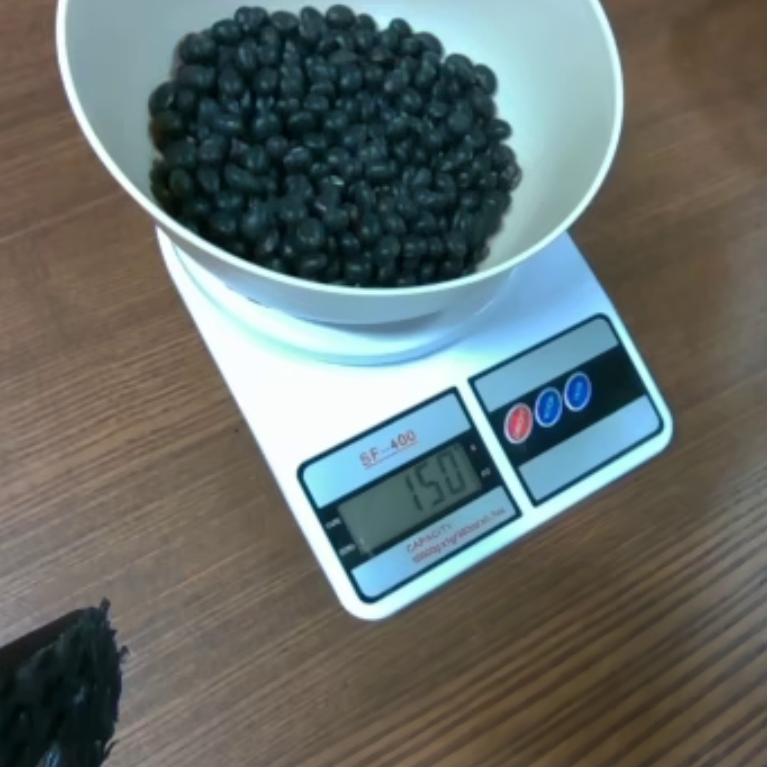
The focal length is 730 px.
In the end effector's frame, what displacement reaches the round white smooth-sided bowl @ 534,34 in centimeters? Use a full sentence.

To bring the fingertips to the round white smooth-sided bowl @ 534,34, the gripper must move 2 cm to the right, 7 cm up and 23 cm forward.

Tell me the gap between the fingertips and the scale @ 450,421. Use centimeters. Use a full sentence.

Measured from the fingertips, the scale @ 450,421 is 18 cm away.

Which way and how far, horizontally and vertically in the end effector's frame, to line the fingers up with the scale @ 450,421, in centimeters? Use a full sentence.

The sideways and vertical offset from the gripper's axis to the scale @ 450,421 is 1 cm to the left and 6 cm down.

